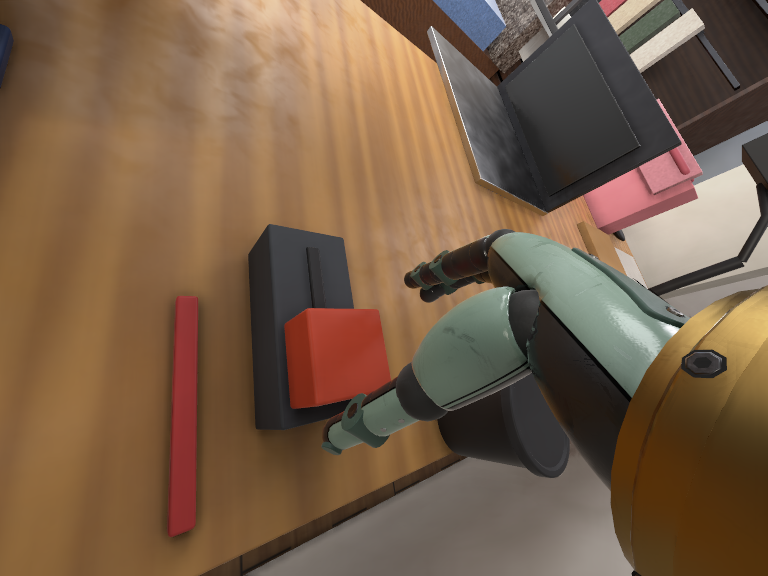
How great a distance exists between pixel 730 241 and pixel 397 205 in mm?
1734

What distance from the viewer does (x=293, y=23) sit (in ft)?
1.23

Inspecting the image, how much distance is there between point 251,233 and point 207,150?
78 mm

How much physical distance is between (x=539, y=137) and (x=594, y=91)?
129mm

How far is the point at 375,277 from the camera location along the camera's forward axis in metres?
0.31

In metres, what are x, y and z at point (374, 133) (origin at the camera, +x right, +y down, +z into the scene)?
(-0.013, -0.212, 0.403)

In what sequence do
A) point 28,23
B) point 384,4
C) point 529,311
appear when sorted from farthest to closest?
point 384,4
point 28,23
point 529,311

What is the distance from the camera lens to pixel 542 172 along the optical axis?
2.382 feet

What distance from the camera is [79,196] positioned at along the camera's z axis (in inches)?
7.10

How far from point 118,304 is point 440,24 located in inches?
127.48

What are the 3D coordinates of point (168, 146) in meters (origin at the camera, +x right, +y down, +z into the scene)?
(-0.164, -0.108, 0.224)

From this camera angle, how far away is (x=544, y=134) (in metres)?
0.73

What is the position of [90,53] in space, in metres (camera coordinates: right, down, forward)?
(-0.212, -0.170, 0.212)

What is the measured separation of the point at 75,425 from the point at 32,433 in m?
0.01

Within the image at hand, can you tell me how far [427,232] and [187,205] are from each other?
27.5cm

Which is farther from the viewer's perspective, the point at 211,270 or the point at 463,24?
the point at 463,24

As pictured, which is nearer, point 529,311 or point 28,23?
point 529,311

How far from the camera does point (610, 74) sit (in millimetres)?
636

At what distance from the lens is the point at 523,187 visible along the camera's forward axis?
2.232 feet

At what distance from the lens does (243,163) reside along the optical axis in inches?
10.22

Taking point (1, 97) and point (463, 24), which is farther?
point (463, 24)

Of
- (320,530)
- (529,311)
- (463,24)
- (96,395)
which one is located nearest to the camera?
(529,311)

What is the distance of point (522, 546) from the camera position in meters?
0.65
